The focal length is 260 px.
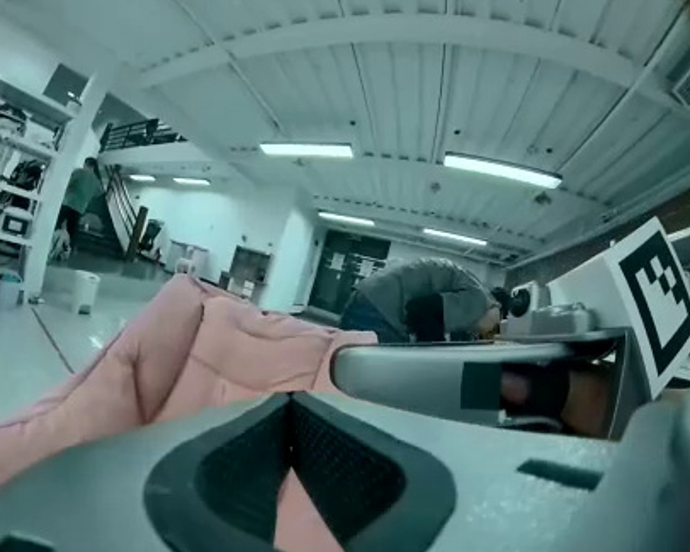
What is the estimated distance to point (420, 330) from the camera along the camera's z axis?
3.483 feet

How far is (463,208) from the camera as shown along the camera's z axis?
4458 mm

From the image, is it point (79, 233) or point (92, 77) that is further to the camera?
point (79, 233)

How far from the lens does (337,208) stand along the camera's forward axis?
5.344m

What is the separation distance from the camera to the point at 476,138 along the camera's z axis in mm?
2579

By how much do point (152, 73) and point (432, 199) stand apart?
4576mm

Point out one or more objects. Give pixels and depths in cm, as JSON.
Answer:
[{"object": "sofa", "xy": [189, 364], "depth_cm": 56.6}]

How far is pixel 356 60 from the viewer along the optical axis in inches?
73.92

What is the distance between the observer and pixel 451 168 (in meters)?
3.329

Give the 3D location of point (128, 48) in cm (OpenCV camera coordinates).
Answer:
(-217.8, -252.9, 154.2)

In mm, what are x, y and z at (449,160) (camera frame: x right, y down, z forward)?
(1099, -1152, 2496)

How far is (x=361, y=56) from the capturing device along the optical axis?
182.5 cm

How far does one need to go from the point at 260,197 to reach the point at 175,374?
443.8cm

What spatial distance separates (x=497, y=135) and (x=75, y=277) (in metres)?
4.511

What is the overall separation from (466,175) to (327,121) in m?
2.005

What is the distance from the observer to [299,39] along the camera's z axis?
154.8cm

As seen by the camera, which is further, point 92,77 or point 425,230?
point 425,230

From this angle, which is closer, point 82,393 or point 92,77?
point 82,393
